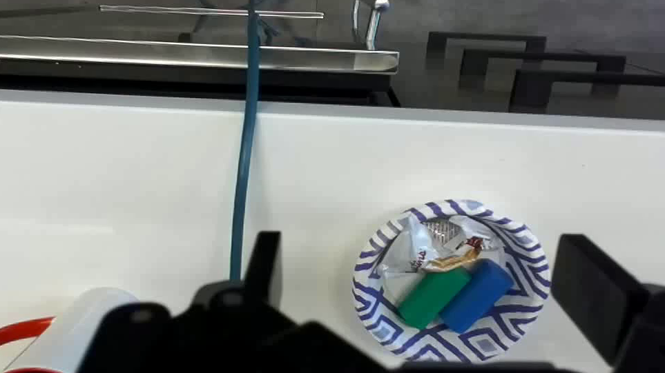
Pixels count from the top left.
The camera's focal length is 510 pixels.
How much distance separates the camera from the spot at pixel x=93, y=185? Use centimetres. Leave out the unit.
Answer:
40.5
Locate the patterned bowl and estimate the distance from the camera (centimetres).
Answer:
x=451, y=280, 40.2 centimeters
